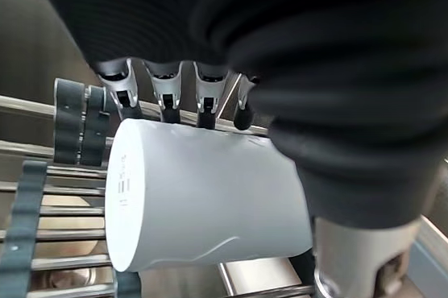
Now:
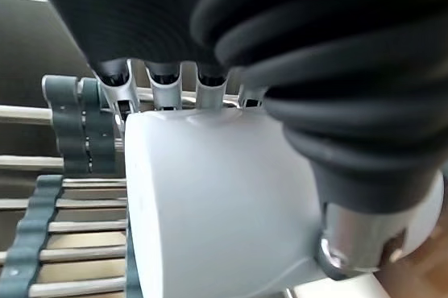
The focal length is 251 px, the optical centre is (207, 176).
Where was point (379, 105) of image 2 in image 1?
on the gripper
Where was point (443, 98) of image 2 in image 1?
on the gripper
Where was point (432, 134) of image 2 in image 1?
on the gripper
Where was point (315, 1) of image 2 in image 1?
on the gripper
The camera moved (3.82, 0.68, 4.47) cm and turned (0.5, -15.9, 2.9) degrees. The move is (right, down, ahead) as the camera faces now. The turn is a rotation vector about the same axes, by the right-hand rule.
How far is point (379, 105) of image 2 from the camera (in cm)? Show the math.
Match in image 1: it moves with the camera, so can't triangulate
Depth ≈ 4.8 cm
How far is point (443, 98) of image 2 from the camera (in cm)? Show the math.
Match in image 1: it moves with the camera, so can't triangulate
Depth ≈ 4.5 cm
